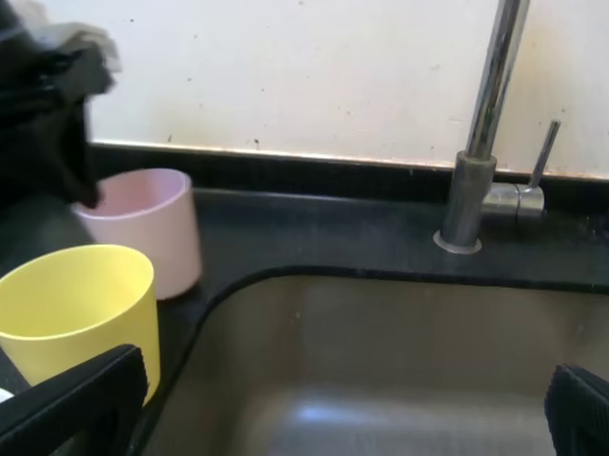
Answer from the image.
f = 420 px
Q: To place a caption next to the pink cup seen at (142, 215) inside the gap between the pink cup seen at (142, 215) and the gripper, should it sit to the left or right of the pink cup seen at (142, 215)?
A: right
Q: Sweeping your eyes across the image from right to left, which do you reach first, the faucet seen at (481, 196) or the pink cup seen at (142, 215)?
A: the faucet
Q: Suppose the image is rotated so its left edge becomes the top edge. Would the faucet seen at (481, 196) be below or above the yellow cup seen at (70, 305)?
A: below
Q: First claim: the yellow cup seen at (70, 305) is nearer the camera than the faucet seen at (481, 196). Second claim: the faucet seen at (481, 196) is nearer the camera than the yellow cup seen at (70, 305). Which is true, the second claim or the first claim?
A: the first claim
